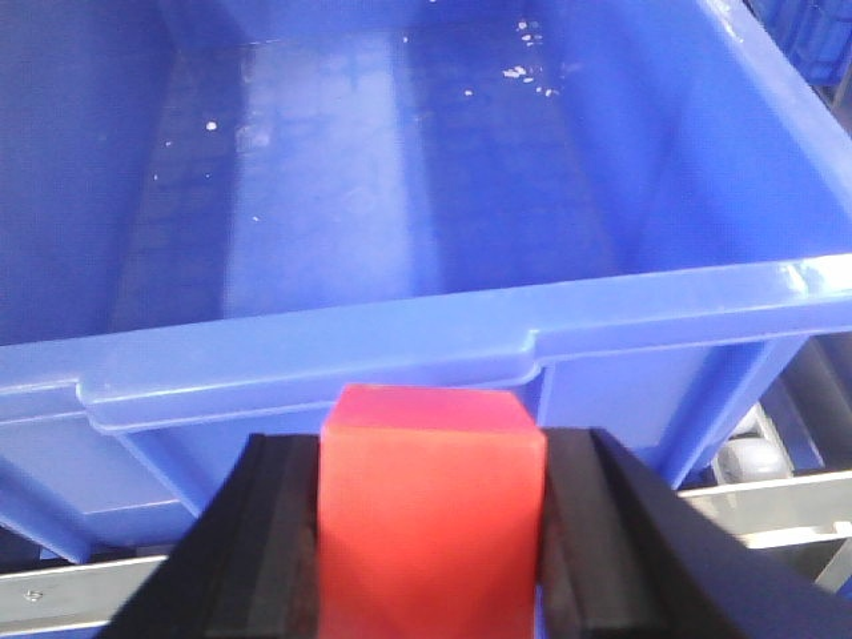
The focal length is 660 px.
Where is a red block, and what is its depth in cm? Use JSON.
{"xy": [433, 471], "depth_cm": 9.4}
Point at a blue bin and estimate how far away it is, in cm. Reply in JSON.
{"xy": [578, 205], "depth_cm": 44.7}
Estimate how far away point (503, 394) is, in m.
0.121
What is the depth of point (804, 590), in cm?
6.9
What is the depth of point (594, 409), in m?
0.251
